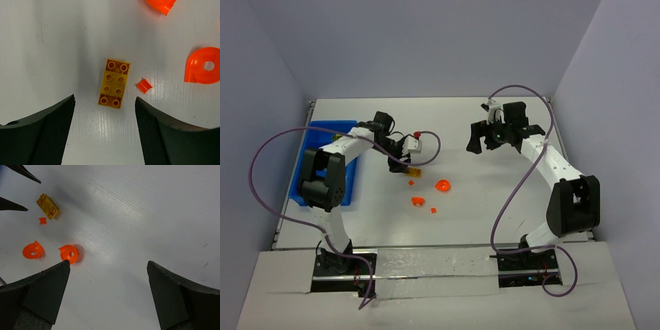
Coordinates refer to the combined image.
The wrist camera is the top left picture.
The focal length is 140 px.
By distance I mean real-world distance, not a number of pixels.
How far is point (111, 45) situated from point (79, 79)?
0.219ft

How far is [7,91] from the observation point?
0.667 ft

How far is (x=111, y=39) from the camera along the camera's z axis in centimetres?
18.9

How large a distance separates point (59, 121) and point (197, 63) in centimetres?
18.7

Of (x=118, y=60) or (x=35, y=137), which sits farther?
(x=118, y=60)

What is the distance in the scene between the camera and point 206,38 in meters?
0.185

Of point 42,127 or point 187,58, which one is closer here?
point 42,127

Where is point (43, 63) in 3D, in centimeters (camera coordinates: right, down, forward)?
(-9.7, -2.9, 19.6)

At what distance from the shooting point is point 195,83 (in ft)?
0.632

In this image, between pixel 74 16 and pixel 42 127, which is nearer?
pixel 42 127

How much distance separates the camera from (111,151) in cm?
21.0

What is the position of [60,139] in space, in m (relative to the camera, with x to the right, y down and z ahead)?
(-0.041, 0.046, 0.109)

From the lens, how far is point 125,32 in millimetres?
187

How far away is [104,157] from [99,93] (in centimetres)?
10.3

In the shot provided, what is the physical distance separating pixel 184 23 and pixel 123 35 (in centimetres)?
8.5

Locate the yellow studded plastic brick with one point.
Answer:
(114, 83)

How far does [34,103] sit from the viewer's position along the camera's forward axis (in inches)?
8.04

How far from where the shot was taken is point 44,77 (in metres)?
0.199
